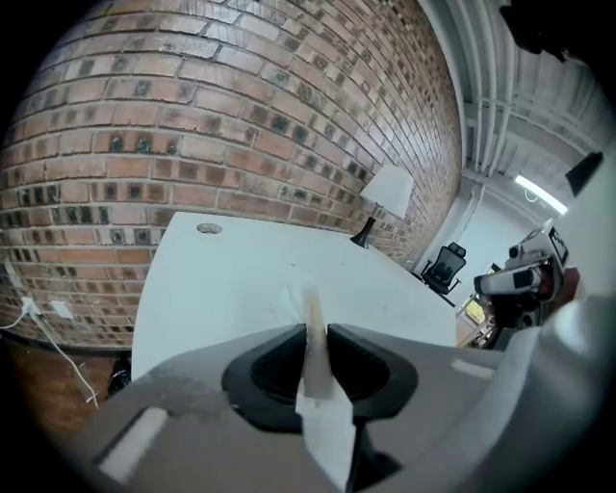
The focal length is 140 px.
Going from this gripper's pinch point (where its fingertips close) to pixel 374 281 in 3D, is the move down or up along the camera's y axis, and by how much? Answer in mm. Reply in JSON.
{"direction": "down", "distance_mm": 28}

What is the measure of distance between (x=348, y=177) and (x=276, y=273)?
50.4 cm

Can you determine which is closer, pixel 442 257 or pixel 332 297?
pixel 332 297

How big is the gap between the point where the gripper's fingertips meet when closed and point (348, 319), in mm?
139

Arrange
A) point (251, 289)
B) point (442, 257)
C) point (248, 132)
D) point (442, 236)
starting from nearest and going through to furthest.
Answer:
point (251, 289)
point (248, 132)
point (442, 257)
point (442, 236)

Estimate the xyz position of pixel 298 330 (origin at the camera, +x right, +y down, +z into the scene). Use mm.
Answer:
(-10, 55, 95)

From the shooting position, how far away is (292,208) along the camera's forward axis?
49.8 cm

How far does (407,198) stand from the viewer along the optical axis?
1.691ft

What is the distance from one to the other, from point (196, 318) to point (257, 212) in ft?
1.206

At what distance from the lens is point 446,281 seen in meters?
1.964

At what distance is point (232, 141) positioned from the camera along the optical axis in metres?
0.285

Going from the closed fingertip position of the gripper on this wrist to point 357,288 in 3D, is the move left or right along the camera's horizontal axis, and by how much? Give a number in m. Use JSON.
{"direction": "right", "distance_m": 0.095}

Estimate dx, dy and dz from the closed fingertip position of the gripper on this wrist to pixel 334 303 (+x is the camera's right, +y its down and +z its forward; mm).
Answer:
(31, 37, 136)

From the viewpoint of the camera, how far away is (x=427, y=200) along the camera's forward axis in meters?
1.222

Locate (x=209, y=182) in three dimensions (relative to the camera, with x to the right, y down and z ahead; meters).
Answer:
(-0.267, -0.181, 0.310)

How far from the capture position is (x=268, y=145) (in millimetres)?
339

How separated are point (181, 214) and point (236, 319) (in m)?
0.332

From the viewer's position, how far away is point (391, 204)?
1.634 ft

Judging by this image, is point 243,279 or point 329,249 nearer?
point 243,279

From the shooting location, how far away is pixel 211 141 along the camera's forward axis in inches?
10.14

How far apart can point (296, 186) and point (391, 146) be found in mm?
542

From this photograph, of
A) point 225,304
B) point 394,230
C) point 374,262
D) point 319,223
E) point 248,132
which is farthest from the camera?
point 394,230

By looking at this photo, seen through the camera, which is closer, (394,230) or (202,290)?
(202,290)

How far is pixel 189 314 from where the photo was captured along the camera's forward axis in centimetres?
12.9

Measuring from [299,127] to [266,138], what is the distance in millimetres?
108

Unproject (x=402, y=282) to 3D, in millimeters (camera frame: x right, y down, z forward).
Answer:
(315, 106, 456)

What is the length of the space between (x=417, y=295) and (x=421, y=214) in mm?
1300
